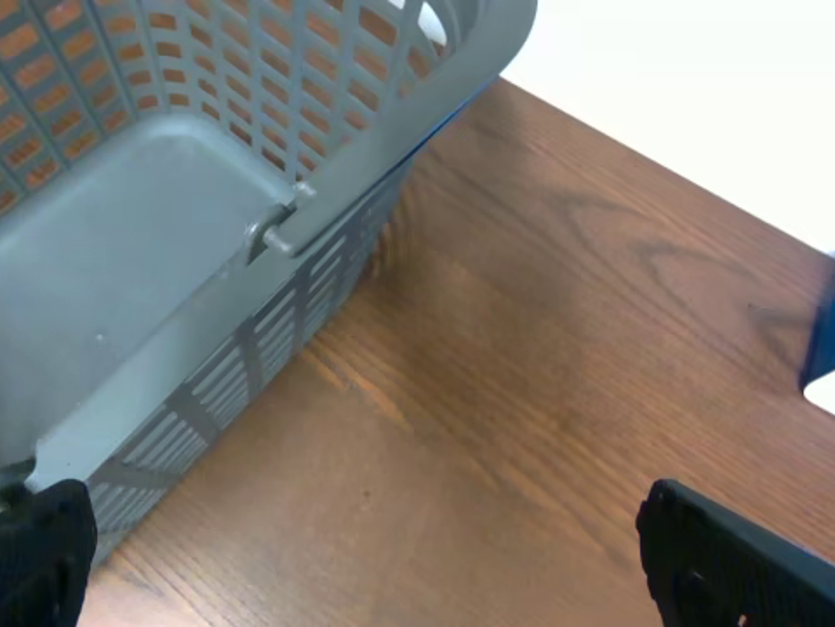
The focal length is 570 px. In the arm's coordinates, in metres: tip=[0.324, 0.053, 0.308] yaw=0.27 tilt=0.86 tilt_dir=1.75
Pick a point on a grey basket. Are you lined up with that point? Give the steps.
Grey basket: at (140, 150)
Going straight down, the gripper lands at: (307, 544)
Offset right in the image: about -0.152 m
Offset up in the image: about 0.296 m
Image right, in the arm's axes = (cos(yaw), sin(yaw)) = (cos(0.27), sin(0.27)) = (0.964, 0.267)
Image up, in the arm's axes = (-sin(yaw), cos(yaw)) = (-0.267, 0.964)
Move = offset right * image right + offset up * image up = -0.152 * (0.964, 0.267) + 0.296 * (-0.267, 0.964) = (-0.226, 0.245) m
New position = tip + move = (0.324, 0.053) + (-0.226, 0.245) = (0.098, 0.298) m
Distance to move = sqrt((-0.226)^2 + 0.245^2) = 0.333 m
Lined up (within 0.02 m)? 0.333 >= 0.02, so no
